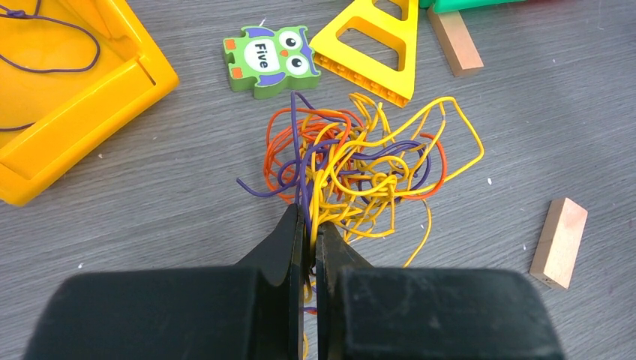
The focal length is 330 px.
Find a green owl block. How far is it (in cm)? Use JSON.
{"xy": [268, 55], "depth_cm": 24.8}
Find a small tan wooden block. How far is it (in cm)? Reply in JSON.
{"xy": [562, 232], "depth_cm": 26.7}
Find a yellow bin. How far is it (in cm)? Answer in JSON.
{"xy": [80, 105], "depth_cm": 18.5}
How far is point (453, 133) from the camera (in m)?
0.288
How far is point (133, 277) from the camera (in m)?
0.034
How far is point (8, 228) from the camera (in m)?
0.197
